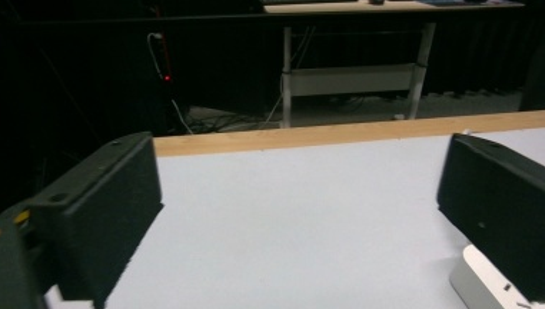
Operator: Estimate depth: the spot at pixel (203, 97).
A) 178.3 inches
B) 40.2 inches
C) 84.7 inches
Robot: C
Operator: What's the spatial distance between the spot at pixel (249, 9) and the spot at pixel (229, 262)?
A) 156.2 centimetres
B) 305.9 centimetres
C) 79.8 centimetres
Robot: A
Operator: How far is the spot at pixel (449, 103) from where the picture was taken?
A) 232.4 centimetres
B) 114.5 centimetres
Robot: A
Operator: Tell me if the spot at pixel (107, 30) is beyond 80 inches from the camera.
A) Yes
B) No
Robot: B
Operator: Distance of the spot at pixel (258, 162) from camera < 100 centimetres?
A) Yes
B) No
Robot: A
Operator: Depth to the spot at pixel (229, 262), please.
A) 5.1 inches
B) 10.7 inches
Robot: B
